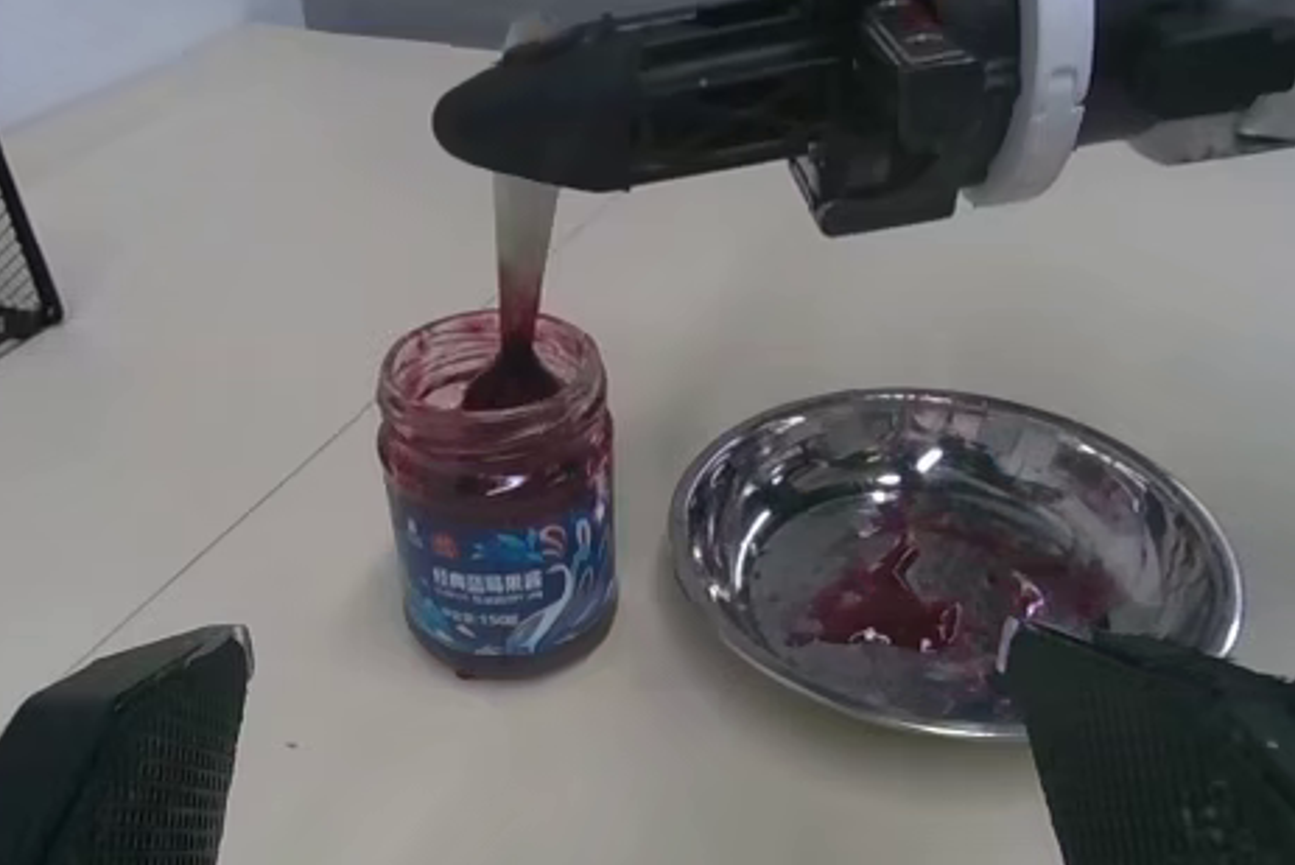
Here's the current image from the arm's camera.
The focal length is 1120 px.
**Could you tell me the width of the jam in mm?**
About 52 millimeters

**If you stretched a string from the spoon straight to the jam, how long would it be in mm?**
About 32 millimeters

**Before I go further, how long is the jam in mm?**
About 88 millimeters

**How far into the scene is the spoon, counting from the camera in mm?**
About 245 millimeters

